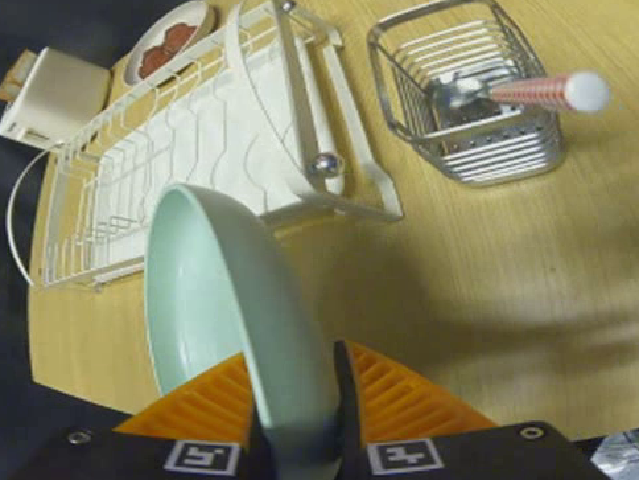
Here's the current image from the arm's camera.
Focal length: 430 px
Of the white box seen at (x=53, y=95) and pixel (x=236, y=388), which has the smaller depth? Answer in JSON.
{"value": "pixel (x=236, y=388)"}
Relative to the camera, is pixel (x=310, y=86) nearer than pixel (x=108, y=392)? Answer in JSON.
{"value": true}
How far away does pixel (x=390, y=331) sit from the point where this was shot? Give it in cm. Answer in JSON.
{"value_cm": 28.2}
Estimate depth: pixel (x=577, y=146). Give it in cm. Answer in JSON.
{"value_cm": 23.7}
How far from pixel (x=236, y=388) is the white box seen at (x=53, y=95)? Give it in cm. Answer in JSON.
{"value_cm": 67.7}
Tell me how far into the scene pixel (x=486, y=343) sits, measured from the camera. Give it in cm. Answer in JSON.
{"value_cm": 24.5}
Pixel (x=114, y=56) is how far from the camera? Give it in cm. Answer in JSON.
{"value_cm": 73.3}
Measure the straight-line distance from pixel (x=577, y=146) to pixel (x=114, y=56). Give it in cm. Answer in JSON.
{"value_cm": 84.5}
